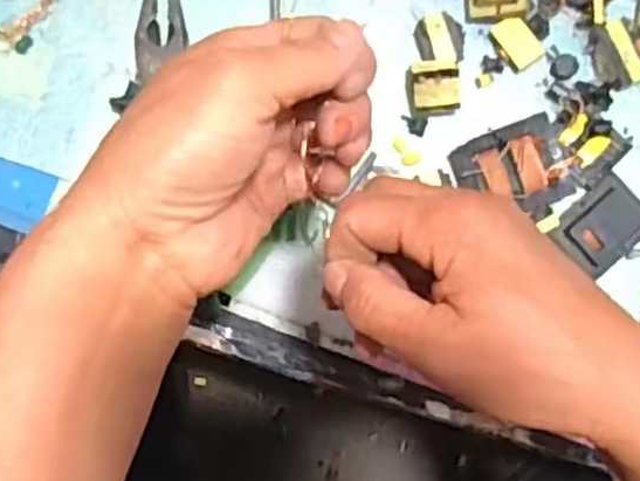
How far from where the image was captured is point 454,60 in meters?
0.482

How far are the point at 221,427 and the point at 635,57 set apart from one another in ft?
1.575

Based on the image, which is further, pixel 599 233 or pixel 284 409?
pixel 284 409

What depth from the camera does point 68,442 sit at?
0.256 m

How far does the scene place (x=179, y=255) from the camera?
0.262 metres

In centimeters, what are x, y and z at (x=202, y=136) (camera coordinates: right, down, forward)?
(-3.6, -3.2, 24.8)

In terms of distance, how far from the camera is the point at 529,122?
46.9cm

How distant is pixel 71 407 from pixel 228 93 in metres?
0.108

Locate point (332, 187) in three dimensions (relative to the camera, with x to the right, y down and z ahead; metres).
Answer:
(0.005, -0.021, 0.315)

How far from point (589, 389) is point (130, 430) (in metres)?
0.151

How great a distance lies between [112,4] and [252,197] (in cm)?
25.4

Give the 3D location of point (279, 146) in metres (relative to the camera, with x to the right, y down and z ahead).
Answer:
(-0.016, -0.036, 0.312)

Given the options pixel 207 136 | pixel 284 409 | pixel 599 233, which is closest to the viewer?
pixel 207 136

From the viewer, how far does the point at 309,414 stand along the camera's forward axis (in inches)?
29.60

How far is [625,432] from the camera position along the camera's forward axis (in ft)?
0.863

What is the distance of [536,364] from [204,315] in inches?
10.77

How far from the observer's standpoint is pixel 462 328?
266mm

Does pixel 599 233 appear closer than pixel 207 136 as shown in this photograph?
No

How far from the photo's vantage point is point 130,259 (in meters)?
0.255

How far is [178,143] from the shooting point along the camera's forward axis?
0.248 metres

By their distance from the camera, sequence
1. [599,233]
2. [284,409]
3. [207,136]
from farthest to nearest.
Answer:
1. [284,409]
2. [599,233]
3. [207,136]

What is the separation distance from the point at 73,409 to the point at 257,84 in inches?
4.56
